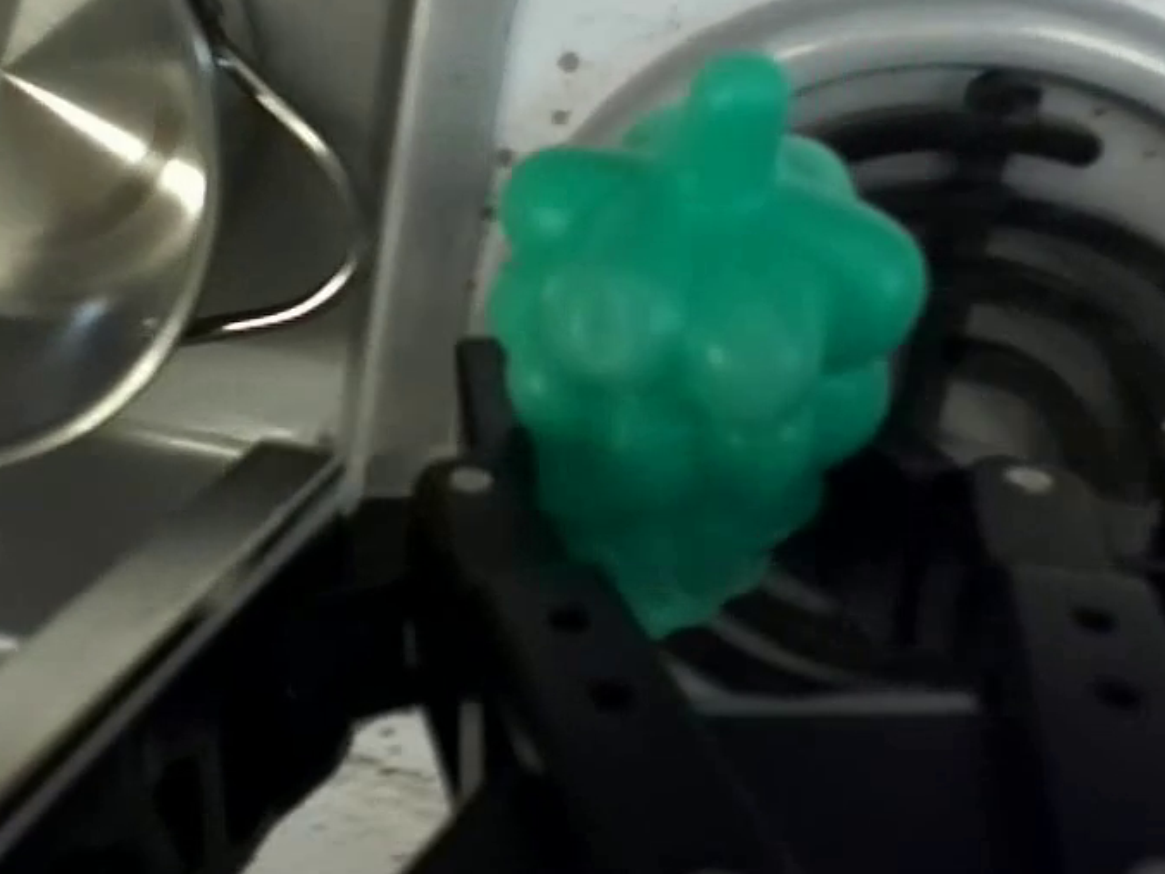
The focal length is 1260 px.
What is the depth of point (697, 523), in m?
0.137
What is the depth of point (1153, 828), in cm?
7.1
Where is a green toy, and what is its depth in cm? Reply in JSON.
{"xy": [709, 290], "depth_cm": 12.6}
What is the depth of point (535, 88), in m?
0.194
